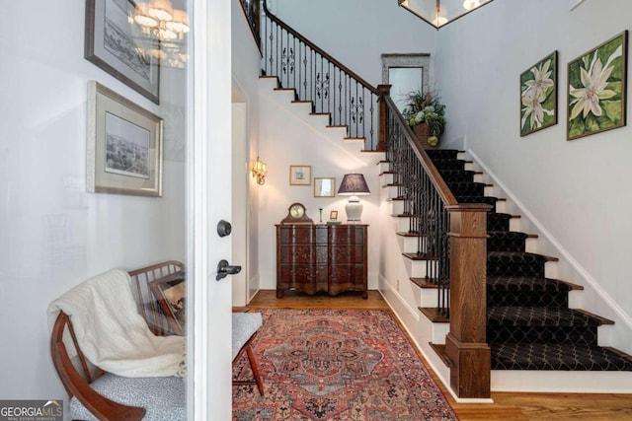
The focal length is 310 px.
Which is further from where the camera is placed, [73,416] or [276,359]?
[276,359]

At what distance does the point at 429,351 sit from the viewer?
229 centimetres

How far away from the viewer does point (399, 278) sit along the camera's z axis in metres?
3.30

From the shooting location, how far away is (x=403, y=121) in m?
3.48

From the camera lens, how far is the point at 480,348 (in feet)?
5.98

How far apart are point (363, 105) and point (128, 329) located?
4.85m

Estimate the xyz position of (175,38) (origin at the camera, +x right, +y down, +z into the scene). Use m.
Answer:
(-0.45, -0.55, 0.99)

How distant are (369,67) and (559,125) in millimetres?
3663

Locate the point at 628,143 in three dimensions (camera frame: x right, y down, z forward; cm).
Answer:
(213, -46, 210)

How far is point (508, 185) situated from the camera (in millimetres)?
3547

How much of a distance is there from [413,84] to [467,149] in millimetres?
1974

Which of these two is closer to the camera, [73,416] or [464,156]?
[73,416]

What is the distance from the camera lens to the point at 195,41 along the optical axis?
0.95 metres

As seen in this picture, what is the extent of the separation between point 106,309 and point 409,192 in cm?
282

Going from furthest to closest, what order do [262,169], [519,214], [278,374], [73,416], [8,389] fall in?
[262,169]
[519,214]
[278,374]
[73,416]
[8,389]

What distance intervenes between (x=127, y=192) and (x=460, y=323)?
187cm

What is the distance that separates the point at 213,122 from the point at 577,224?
295 centimetres

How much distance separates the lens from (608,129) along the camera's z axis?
2238 mm

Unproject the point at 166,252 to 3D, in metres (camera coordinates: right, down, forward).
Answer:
(-0.49, 0.14, 1.01)

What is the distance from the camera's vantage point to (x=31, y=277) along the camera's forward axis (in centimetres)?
76

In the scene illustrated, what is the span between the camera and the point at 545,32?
2988 mm

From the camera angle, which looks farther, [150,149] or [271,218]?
[271,218]

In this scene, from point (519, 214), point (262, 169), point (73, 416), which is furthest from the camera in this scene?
point (262, 169)
